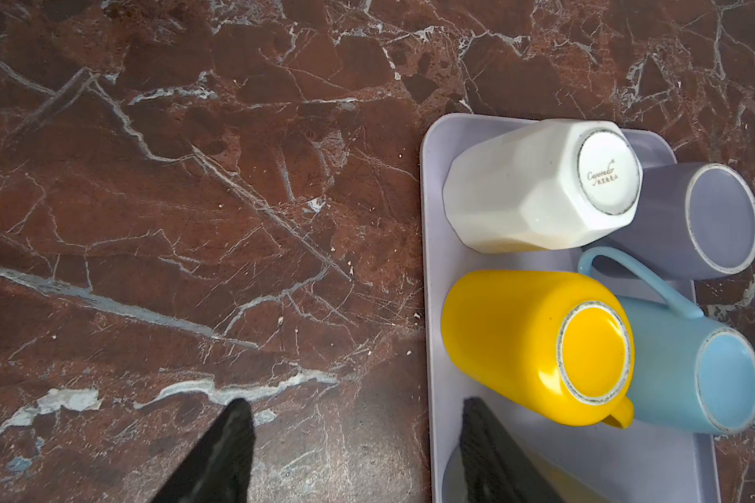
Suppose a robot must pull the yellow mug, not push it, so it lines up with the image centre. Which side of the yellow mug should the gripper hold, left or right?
Left.
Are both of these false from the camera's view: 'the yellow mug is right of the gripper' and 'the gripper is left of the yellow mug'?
No.
